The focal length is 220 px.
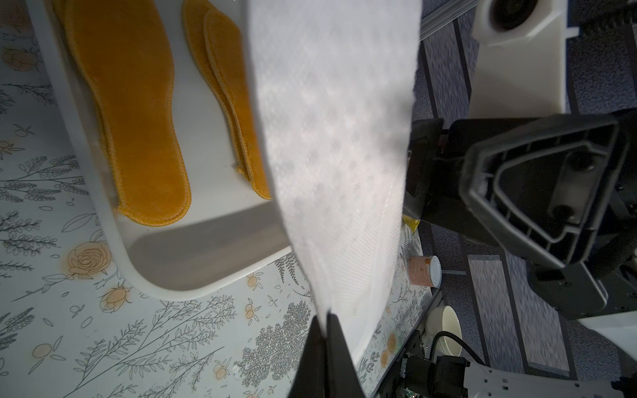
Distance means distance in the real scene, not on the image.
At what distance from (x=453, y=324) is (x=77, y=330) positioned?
75.0cm

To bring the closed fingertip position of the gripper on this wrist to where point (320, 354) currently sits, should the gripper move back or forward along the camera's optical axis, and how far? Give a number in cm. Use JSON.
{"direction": "back", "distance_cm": 2.5}

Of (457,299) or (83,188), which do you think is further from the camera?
(457,299)

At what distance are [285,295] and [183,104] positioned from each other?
0.870 ft

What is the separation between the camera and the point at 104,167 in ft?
0.652

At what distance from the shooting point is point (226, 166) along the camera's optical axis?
28.5 cm

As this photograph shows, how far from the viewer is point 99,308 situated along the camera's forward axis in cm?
19.3

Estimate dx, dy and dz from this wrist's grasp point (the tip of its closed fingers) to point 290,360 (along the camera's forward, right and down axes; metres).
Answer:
(0.221, -0.045, 0.165)

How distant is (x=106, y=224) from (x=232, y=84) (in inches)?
8.04

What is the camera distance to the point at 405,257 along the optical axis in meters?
0.602

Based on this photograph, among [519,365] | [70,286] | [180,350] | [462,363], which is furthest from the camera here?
[519,365]

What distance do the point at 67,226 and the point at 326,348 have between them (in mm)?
244

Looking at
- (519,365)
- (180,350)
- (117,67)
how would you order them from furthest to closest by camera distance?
(519,365) → (180,350) → (117,67)

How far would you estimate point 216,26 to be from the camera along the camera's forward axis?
11.16 inches

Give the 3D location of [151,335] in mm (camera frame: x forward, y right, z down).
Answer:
(216, -164, 125)

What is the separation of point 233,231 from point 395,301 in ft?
1.419

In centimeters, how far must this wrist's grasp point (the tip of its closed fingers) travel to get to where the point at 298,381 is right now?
3.5

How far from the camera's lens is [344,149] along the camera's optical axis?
65mm

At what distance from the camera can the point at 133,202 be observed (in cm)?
20.6

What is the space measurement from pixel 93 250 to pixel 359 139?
0.255m

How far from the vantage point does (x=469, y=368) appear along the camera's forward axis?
1.357ft

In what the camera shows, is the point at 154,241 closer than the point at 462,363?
Yes

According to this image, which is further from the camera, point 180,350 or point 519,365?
point 519,365

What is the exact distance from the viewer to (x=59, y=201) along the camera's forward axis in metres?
0.187

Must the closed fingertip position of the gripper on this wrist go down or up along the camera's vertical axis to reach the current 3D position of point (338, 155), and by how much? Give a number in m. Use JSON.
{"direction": "up", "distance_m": 0.062}

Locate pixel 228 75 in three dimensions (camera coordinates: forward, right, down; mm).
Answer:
(282, -118, -145)

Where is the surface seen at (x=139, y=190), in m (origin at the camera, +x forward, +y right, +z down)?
(0.210, -0.171, -0.007)
